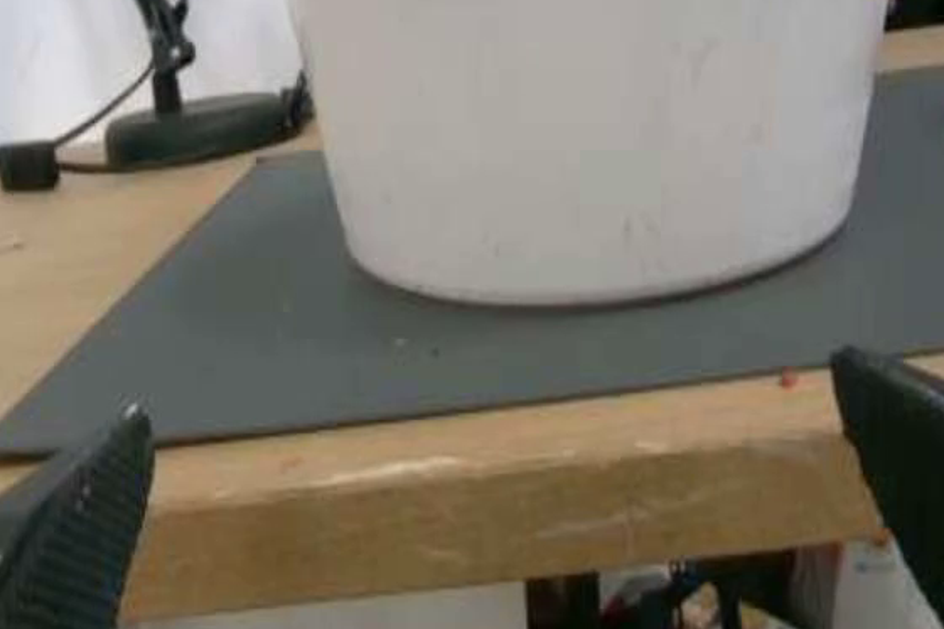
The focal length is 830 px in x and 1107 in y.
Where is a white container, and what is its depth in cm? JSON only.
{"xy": [595, 66], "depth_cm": 22.3}
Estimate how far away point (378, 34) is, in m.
0.246
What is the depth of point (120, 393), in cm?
22.8
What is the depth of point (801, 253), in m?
0.256
